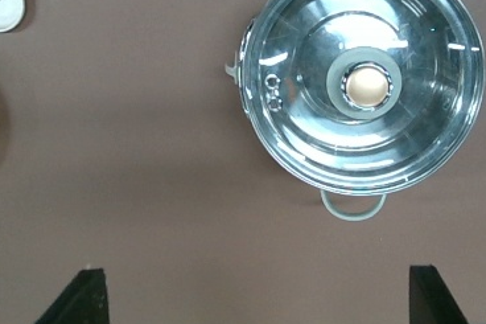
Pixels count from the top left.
The pot @ (358,70): how do the jaws need to move on all three axes to get there? I need it in metres. Return JSON. Count right and up and forward as positive.
=> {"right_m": 0.073, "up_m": 0.042, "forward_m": 0.304}
